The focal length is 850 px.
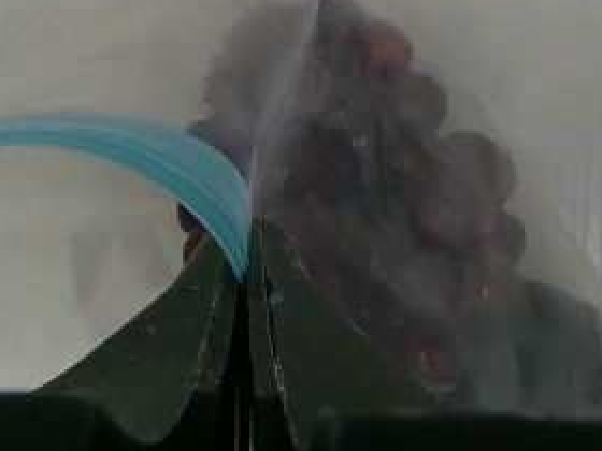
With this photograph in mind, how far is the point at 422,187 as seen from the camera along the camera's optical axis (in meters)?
0.26

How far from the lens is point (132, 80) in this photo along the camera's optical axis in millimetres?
305

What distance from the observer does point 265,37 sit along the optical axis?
29.4cm

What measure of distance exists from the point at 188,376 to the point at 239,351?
1.3 centimetres

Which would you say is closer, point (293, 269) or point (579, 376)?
point (293, 269)

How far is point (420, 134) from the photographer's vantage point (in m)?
0.27

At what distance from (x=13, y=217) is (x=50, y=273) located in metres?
0.03

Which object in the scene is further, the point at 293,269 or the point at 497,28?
the point at 497,28

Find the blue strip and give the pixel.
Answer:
(201, 170)

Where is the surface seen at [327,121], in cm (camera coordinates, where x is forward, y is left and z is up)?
(26.0, -0.8, 3.3)

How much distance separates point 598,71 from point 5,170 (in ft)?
0.70

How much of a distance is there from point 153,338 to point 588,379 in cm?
20.5

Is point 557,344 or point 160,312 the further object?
point 557,344

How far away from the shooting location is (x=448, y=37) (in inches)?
11.33

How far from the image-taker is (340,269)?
0.809 feet

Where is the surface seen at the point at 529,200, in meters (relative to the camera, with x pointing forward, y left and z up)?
(0.284, -0.076, 0.009)

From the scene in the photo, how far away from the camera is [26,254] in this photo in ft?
1.02

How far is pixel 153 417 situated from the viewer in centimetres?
7.0
